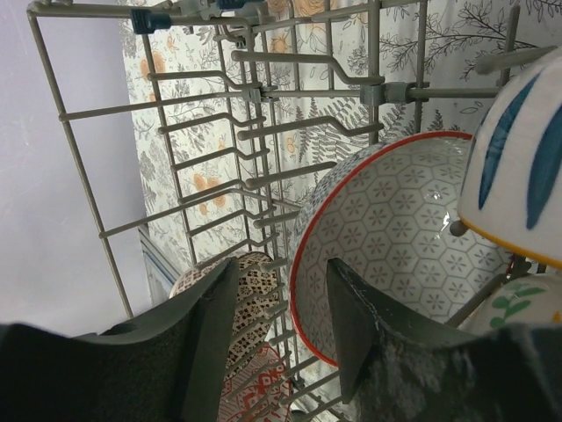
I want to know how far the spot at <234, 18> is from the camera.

0.231 m.

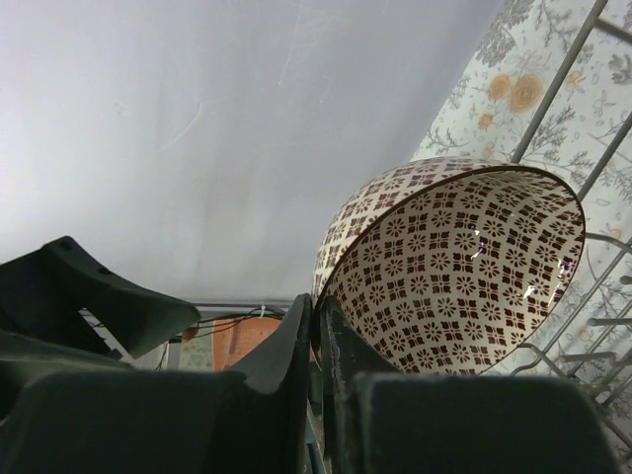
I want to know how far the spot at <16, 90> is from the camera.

0.468 m.

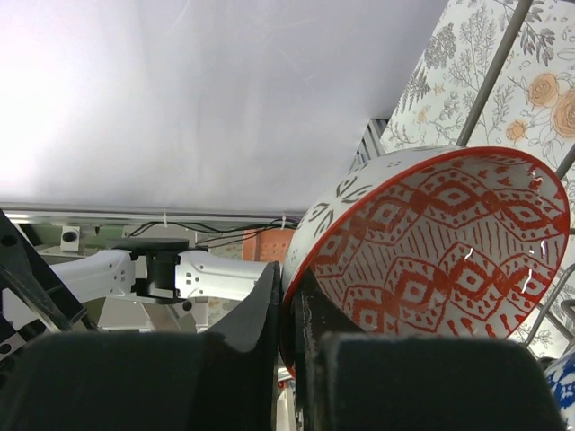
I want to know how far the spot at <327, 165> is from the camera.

0.711 m.

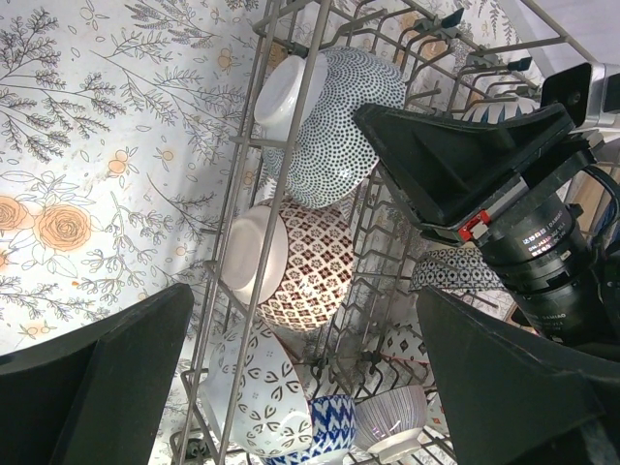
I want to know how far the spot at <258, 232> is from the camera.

0.261 m.

